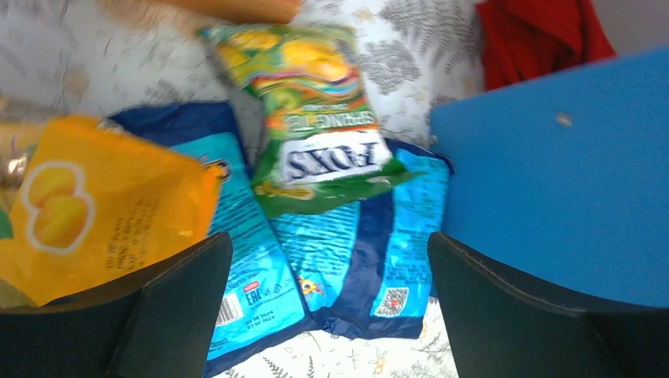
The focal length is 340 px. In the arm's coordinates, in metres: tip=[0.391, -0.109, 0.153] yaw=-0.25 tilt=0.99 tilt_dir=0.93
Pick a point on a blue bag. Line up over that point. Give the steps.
Blue bag: pixel (263, 314)
Going straight down, the gripper lands at: (263, 221)
Gap right in the image ~ 0.003 m
Gap up in the image ~ -0.066 m
Image right, in the arm's axes = (cos(yaw), sin(yaw)) = (cos(-0.25), sin(-0.25)) = (0.969, -0.247)
Image up, in the arm's axes = (-sin(yaw), cos(yaw)) = (0.247, 0.969)
Move = gap right * image right + gap up * image up = 0.003 * (0.969, -0.247) + (-0.066) * (0.247, 0.969) = (-0.013, -0.065) m
Target = tip + move = (0.391, -0.109) + (-0.013, -0.065) = (0.378, -0.174) m
Length of the move = sqrt((-0.013)**2 + (-0.065)**2) = 0.066 m
Lined up to begin with (within 0.02 m)? 0.066 >= 0.02, so no
